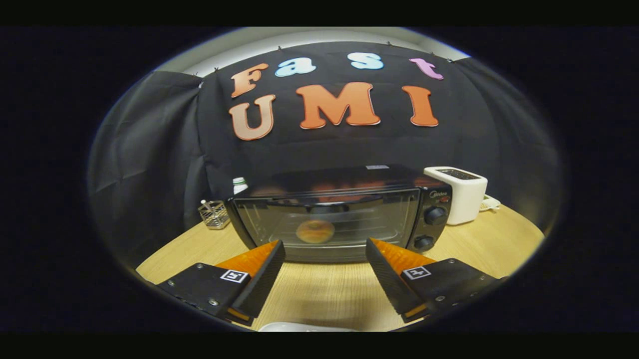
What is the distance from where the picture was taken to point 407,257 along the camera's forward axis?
0.102 meters

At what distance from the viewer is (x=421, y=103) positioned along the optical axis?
1.855 feet

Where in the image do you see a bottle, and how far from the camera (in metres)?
(240, 185), 0.426 metres

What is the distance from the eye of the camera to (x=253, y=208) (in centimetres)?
23.3

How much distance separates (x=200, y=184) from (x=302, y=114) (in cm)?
74.5

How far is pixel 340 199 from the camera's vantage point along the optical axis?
0.217 metres

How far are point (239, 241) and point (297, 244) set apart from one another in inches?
9.95

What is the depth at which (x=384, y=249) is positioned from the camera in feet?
0.405

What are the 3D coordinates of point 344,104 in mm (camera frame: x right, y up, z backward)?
(89, 403, -618)

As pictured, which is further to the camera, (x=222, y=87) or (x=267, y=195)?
(x=222, y=87)

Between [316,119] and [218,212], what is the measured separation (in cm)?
58.1

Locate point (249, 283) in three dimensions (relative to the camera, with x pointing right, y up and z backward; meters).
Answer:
(-0.045, -0.068, -0.074)

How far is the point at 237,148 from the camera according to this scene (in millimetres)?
754

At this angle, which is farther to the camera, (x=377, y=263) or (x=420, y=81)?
(x=420, y=81)

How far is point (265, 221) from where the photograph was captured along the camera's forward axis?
0.803ft

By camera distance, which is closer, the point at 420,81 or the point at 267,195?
the point at 267,195

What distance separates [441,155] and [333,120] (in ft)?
1.813

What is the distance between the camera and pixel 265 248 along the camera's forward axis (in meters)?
0.130
